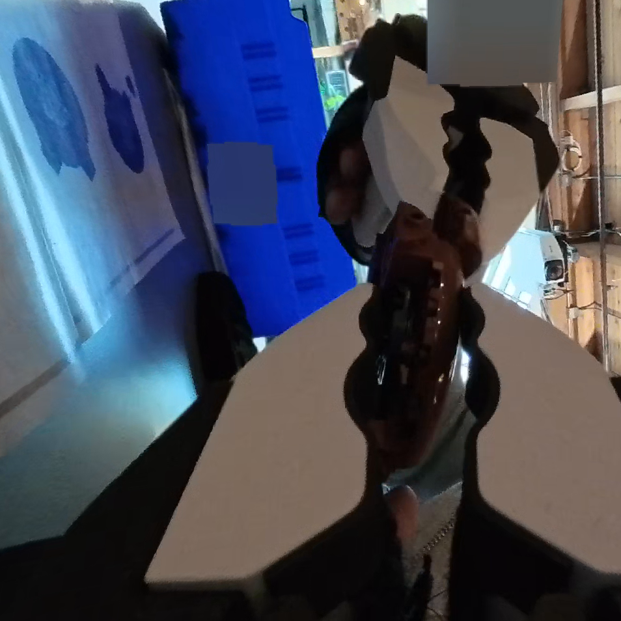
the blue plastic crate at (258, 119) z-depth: 43.9 centimeters.
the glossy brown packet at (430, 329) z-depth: 11.7 centimeters.
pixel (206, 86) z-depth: 43.5 centimeters.
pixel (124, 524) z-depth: 7.6 centimeters.
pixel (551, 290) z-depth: 393.1 centimeters.
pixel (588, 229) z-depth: 400.7 centimeters.
